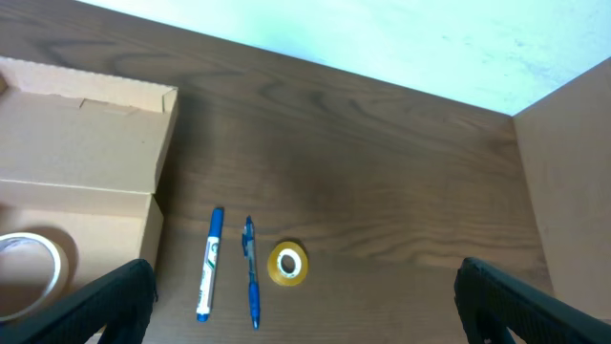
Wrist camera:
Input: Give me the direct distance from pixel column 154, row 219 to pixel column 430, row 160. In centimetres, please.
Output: My estimate is 47.2 centimetres.
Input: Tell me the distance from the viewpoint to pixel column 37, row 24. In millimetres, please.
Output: Looks like 472 millimetres.
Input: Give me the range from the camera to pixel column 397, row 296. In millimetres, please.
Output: Roughly 460 millimetres from the viewpoint.
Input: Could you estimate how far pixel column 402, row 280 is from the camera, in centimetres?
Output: Maybe 47.2 centimetres.
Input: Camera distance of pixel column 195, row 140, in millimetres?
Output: It's 469 millimetres away.
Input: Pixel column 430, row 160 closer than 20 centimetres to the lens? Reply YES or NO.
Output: NO
